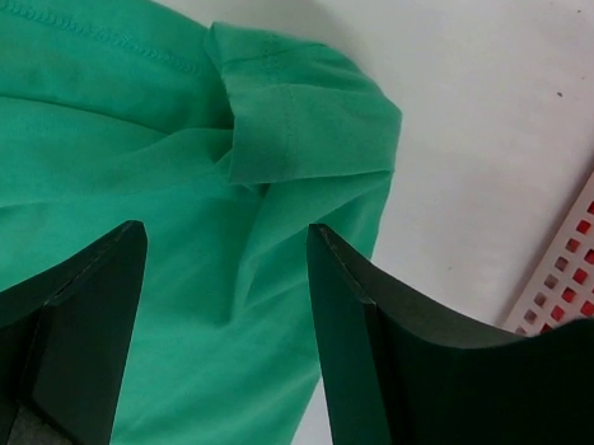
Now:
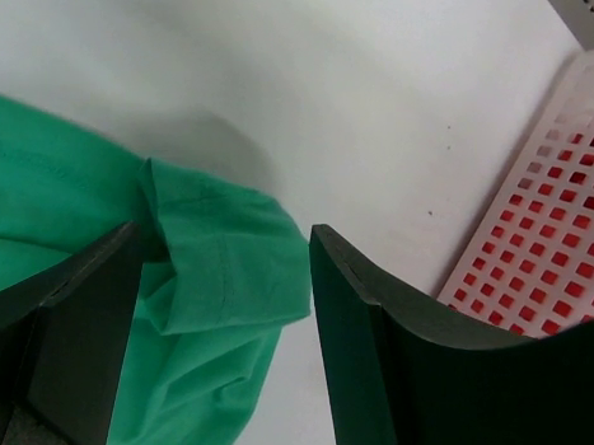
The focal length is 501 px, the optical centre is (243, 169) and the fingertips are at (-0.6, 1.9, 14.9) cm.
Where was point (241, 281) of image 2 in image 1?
[308, 130]
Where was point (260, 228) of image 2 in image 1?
[329, 82]
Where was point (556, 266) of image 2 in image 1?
out of view
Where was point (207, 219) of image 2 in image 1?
[271, 74]
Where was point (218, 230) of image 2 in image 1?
[282, 84]
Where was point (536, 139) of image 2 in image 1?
out of view
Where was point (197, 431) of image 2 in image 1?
[296, 329]
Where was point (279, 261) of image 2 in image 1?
[353, 113]
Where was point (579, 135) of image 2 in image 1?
out of view
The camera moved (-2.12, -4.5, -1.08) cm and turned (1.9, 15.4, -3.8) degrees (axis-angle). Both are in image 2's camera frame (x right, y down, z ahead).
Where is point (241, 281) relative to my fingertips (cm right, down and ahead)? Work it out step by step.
Match in image 1: (308, 130)
Lens distortion: small
With the camera's turn undone = (308, 130) rotated by (-1.9, -15.4, 3.8) degrees = (175, 147)
Parallax in y = 147 - 281 = -134 px
Pixels from centre = 147 - 169 = -22 px
Depth = (focal length × move down - pixels from centre × move ahead) / parallax = (501 × (-4.5) - (-22) × (-1.08)) / (-134) = (-2254.5 - 23.76) / (-134) = -2278.26 / (-134) = 17.0 cm
Right of the camera = (x - centre x) × depth / focal length = (241 - 243) × 17.0 / 501 = -0.1 cm
Down from the camera = (y - centre y) × depth / focal length = (281 - 169) × 17.0 / 501 = 3.8 cm
From the fingertips = (right, down, depth) - fingertips = (-0.1, 3.8, 17.0) - (-0.6, 1.9, 14.9) = (0.5, 1.9, 2.1) cm
Is that point where the fingertips would close? no
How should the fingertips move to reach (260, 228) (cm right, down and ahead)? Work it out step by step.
Match in image 1: (329, 82)
Lens distortion: small
With the camera's turn undone = (329, 82) rotated by (-1.9, -15.4, 3.8) degrees = (198, 101)
Parallax in y = 101 - 228 = -127 px
Pixels from centre = 101 - 169 = -68 px
Depth = (focal length × move down - pixels from centre × move ahead) / parallax = (501 × (-4.5) - (-68) × (-1.08)) / (-127) = (-2254.5 - 73.44) / (-127) = -2327.94 / (-127) = 18.3 cm
Right of the camera = (x - centre x) × depth / focal length = (260 - 243) × 18.3 / 501 = 0.6 cm
Down from the camera = (y - centre y) × depth / focal length = (228 - 169) × 18.3 / 501 = 2.2 cm
From the fingertips = (right, down, depth) - fingertips = (0.6, 2.2, 18.3) - (-0.6, 1.9, 14.9) = (1.2, 0.3, 3.4) cm
Is that point where the fingertips would close? no
